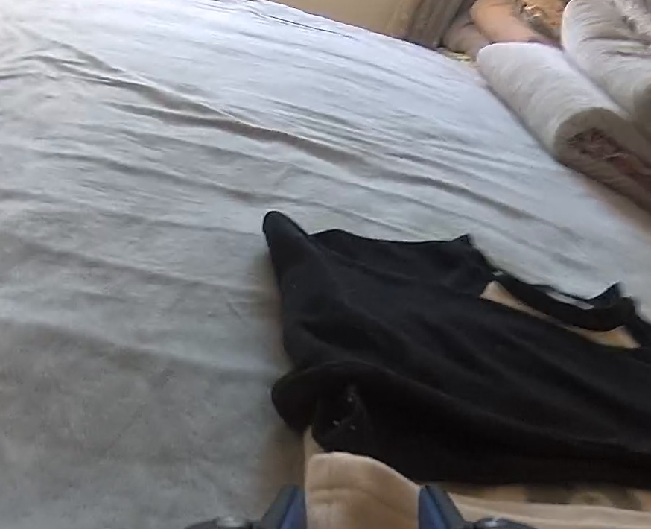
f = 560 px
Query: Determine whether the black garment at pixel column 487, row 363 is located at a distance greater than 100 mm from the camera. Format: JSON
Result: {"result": true}
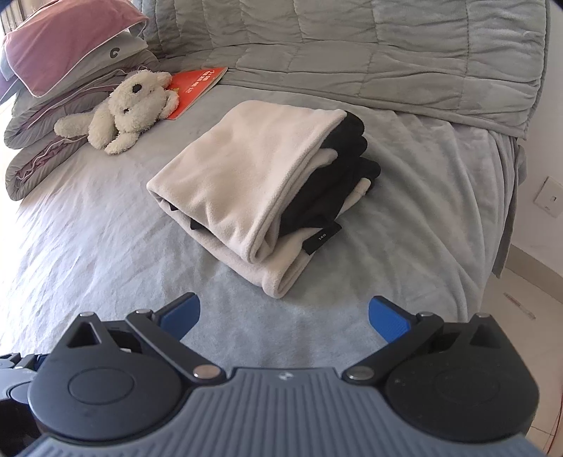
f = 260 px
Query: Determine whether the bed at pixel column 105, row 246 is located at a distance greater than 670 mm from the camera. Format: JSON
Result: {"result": false}
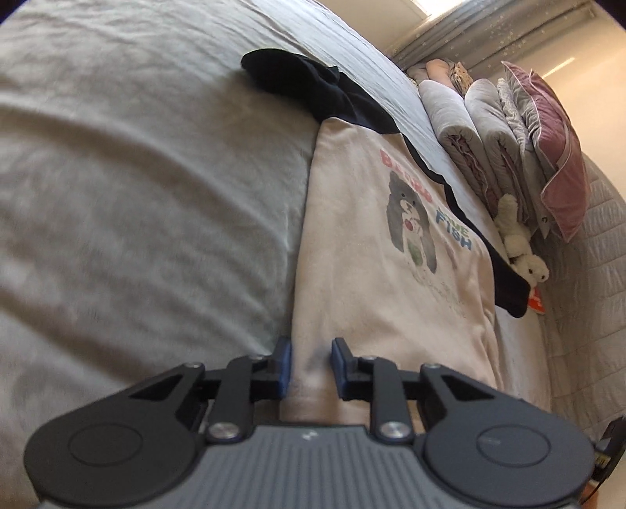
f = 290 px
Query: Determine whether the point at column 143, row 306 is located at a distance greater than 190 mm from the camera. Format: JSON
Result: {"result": false}
